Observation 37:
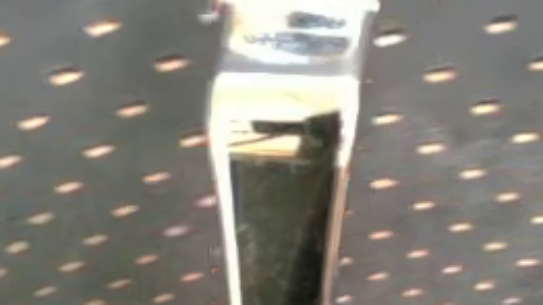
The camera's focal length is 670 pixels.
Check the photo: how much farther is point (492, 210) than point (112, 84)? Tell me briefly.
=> 0.045 m behind.
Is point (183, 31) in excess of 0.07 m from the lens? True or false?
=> true
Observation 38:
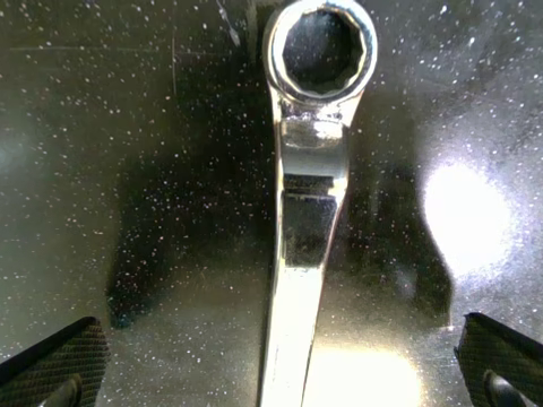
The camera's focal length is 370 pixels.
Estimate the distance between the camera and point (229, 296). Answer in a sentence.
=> Its depth is about 0.101 m.
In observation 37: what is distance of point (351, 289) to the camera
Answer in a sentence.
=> It's roughly 0.241 m from the lens.
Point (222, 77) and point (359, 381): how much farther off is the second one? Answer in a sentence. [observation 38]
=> Depth difference is 0.029 m.
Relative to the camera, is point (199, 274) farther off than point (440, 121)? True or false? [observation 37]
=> true
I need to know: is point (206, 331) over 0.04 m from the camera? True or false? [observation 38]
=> true
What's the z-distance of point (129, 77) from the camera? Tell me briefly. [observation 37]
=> Roughly 0.165 m from the viewpoint.
